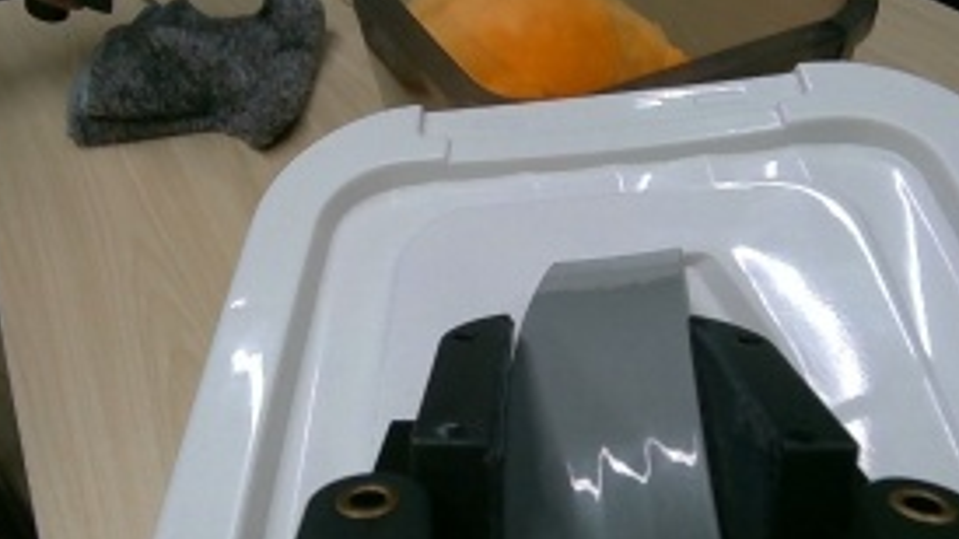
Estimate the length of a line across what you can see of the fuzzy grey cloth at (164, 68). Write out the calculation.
Physical span ≈ 13.3 cm
Endpoints: (82, 68), (316, 68)
Span in pixels = 316 - 82 = 234 px
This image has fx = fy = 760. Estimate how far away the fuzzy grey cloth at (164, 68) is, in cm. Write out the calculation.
Depth = focal length × physical span / span in pixels = 760 × 13.3 / 234 = 43.2 cm
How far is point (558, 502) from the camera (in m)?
0.077
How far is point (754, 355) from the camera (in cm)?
8.8
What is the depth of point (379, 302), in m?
0.149
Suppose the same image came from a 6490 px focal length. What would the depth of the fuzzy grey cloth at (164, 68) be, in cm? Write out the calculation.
Depth = focal length × physical span / span in pixels = 6490 × 13.3 / 234 = 368.9 cm
